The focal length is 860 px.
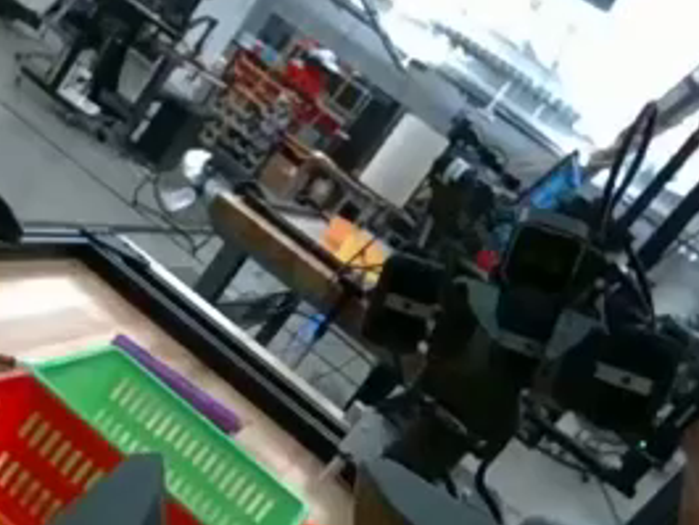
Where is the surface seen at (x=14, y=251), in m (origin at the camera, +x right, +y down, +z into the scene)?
(-0.270, -0.010, 0.660)

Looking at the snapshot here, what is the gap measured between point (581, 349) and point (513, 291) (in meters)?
0.062

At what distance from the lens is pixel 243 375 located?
2.539 feet

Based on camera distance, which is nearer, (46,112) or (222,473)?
(222,473)

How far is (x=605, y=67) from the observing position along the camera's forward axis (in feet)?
14.417

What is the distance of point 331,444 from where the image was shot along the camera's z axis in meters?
0.761

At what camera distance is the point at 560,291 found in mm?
582

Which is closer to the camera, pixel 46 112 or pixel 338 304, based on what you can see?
pixel 338 304

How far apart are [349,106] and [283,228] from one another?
8.285ft

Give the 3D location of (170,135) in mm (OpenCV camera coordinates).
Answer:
(-958, -669, 4524)

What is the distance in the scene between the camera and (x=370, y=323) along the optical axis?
1.910 ft

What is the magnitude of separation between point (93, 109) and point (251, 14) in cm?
96.6

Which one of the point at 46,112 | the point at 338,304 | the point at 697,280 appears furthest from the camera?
the point at 46,112

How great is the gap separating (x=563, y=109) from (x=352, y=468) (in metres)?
3.912

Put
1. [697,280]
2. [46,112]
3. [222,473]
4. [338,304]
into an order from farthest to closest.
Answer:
[46,112] > [697,280] > [338,304] > [222,473]

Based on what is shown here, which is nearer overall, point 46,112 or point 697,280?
point 697,280

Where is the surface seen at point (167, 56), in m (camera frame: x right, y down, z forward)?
(-0.957, -1.067, 4.475)

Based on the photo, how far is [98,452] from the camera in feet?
1.252

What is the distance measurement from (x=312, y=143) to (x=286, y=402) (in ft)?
12.182

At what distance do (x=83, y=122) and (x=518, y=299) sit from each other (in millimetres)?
4421

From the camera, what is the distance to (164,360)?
70.4 cm

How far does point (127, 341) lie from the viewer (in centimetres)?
64.5

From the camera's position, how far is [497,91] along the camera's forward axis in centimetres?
446.4
